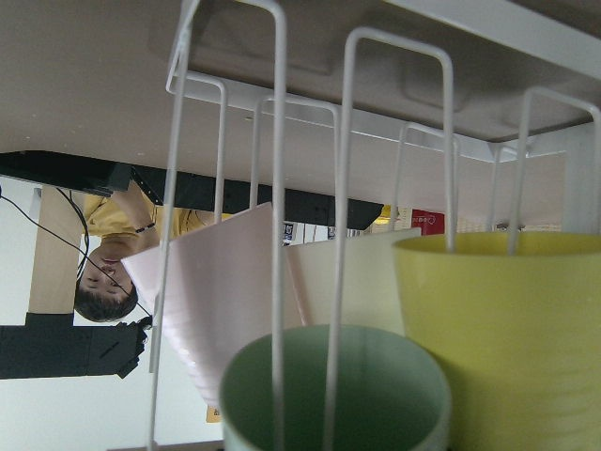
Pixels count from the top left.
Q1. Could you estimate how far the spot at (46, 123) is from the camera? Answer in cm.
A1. 36.9

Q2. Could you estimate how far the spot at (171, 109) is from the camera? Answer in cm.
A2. 29.6

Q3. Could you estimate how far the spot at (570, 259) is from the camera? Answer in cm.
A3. 12.3

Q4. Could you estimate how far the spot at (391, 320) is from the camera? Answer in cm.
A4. 19.8

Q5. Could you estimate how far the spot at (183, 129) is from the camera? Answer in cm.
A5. 34.8

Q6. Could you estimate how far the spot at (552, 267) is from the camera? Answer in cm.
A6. 12.4

